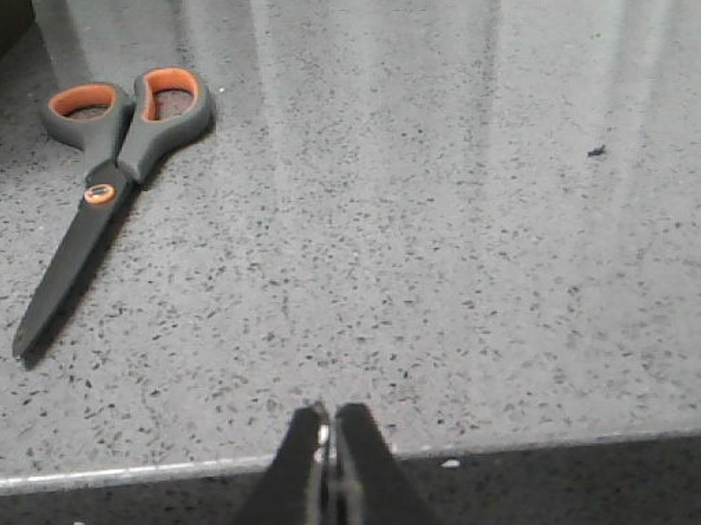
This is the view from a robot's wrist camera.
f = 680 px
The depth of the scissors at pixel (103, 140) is 27.9 centimetres.
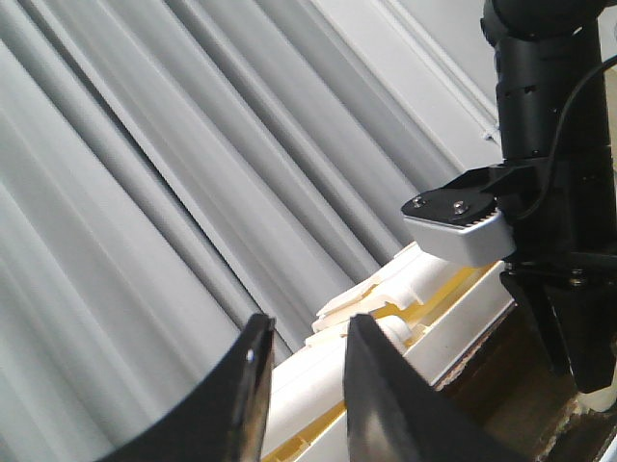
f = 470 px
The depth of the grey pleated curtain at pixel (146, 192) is 86.7 centimetres.
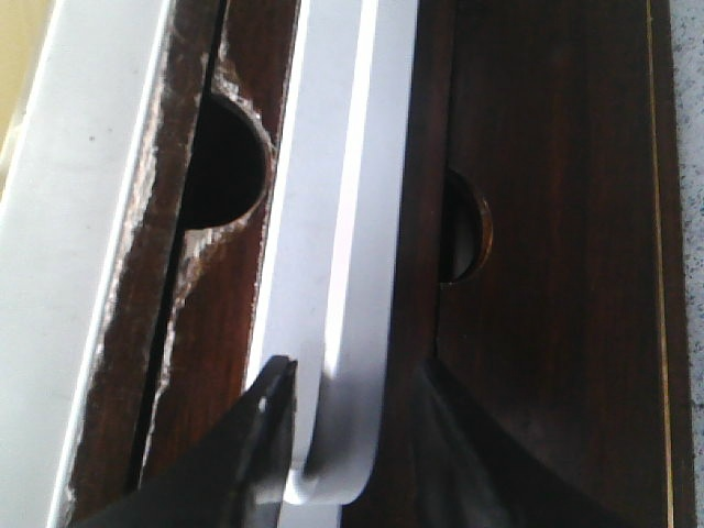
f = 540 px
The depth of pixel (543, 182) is 19.9 centimetres.
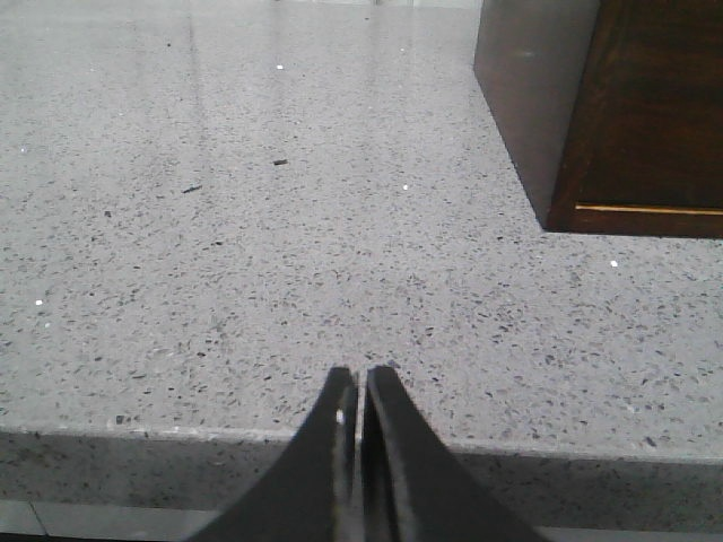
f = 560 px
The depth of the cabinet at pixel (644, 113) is 22.3 centimetres.
